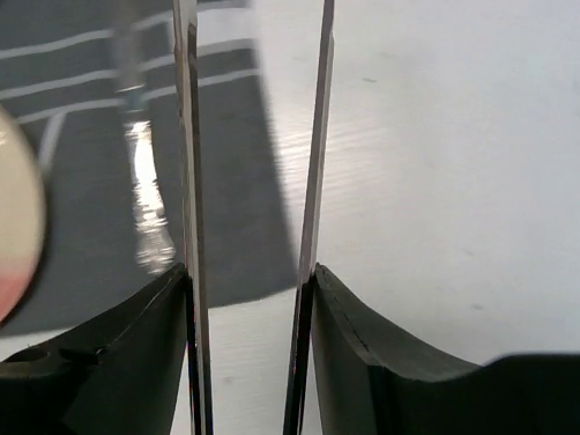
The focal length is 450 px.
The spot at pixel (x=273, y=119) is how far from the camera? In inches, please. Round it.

13 inches, roughly.

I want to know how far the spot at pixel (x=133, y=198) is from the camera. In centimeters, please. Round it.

32 centimeters from the camera.

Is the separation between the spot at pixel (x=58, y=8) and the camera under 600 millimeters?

yes

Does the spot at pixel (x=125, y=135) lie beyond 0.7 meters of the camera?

no

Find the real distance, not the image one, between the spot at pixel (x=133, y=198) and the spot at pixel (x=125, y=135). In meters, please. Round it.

roughly 0.05 meters

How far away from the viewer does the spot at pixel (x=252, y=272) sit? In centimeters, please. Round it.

Around 32 centimeters.

